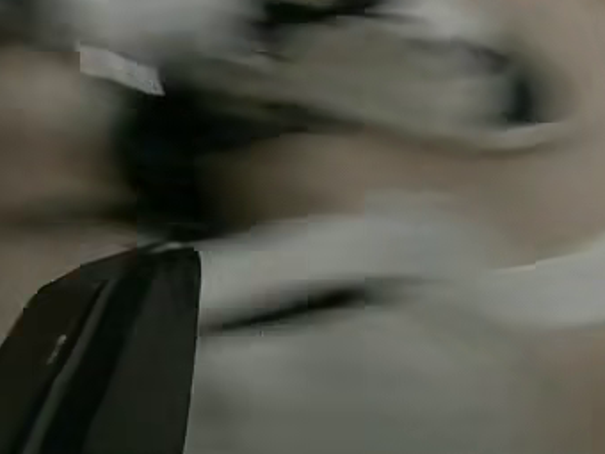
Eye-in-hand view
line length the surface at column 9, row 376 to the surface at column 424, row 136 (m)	0.318
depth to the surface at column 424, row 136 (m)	0.365
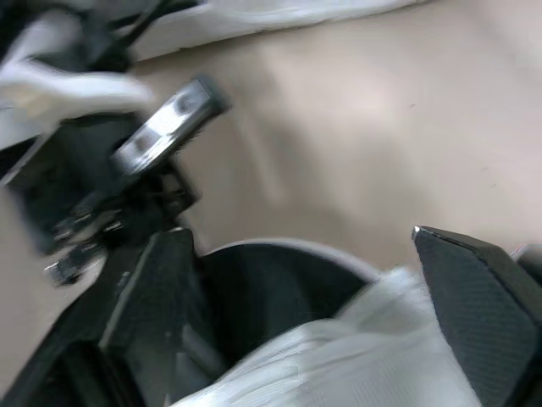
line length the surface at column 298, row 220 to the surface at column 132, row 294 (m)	0.088
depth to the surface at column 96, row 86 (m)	0.112
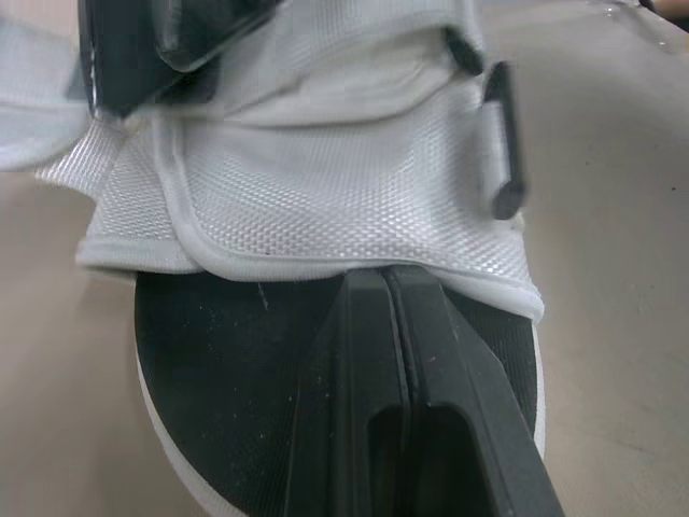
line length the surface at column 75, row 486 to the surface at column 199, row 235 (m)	0.061
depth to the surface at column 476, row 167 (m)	0.102
